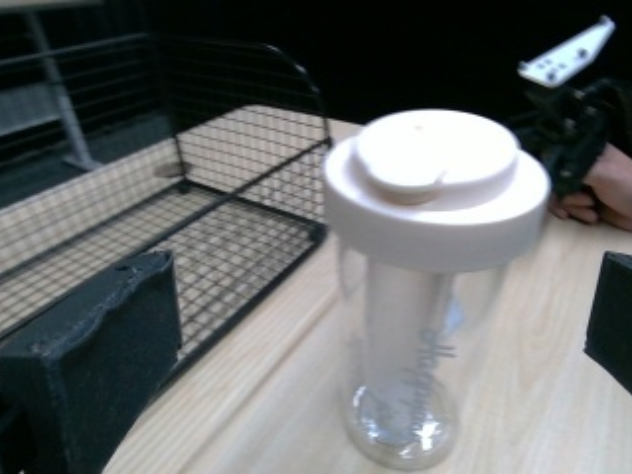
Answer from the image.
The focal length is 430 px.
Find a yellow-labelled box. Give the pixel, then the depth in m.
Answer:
Not in frame.
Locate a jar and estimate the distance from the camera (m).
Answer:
(421, 297), 0.152 m
